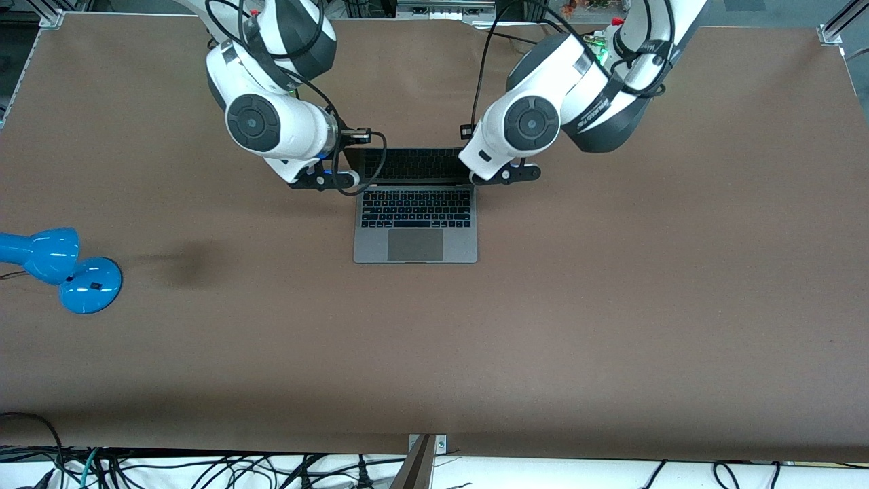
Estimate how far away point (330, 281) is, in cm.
107.7
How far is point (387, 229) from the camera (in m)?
1.10
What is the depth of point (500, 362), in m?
1.01
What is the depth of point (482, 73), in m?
1.25
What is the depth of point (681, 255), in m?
1.10
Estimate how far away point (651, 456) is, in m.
0.96
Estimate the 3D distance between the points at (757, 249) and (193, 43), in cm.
164.4
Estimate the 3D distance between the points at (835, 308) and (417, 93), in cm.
117.1
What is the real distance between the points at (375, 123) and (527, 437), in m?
0.88
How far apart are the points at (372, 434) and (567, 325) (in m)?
0.51
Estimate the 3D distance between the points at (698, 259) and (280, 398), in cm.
104.7
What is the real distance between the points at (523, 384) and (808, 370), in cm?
65.4
